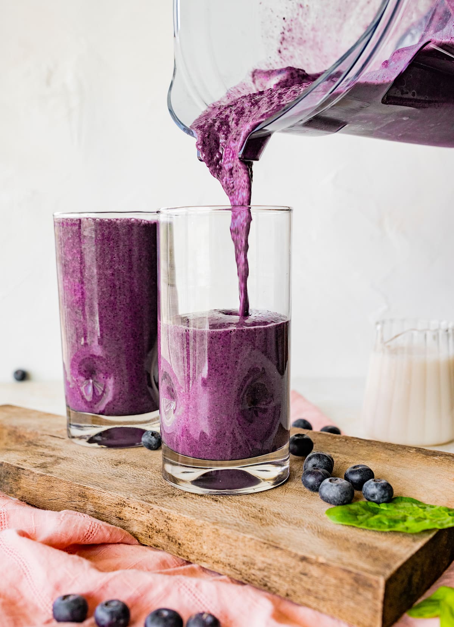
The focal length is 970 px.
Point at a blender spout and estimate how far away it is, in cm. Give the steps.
Pixel: (252, 146)
Edges: (199, 160), (270, 138)
Size in pixels = sqrt((270 - 199)^2 + (160 - 138)^2) = 74 px
Physical size ≈ 3.8 cm
Distance from the camera = focal length * physical size / size in pixels = 970 * 3.8 / 74 = 49.8 cm
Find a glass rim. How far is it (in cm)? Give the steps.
Pixel: (221, 208)
Edges: (157, 212), (292, 208)
Size in pixels = sqrt((292 - 157)^2 + (212 - 208)^2) = 135 px
Physical size ≈ 6.7 cm
Distance from the camera = focal length * physical size / size in pixels = 970 * 6.7 / 135 = 48.1 cm
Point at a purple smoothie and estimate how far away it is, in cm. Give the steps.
Pixel: (108, 313)
Edges: (104, 219), (113, 414)
Size in pixels = sqrt((113 - 104)^2 + (414 - 219)^2) = 195 px
Physical size ≈ 11.5 cm
Distance from the camera = focal length * physical size / size in pixels = 970 * 11.5 / 195 = 57.2 cm
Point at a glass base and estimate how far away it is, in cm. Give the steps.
Pixel: (225, 472)
Edges: (162, 472), (287, 472)
Size in pixels = 287 - 162 = 125 px
Physical size ≈ 6.4 cm
Distance from the camera = focal length * physical size / size in pixels = 970 * 6.4 / 125 = 49.7 cm
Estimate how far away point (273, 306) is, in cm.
49.7
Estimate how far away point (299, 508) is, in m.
0.474
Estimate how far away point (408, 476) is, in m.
0.514
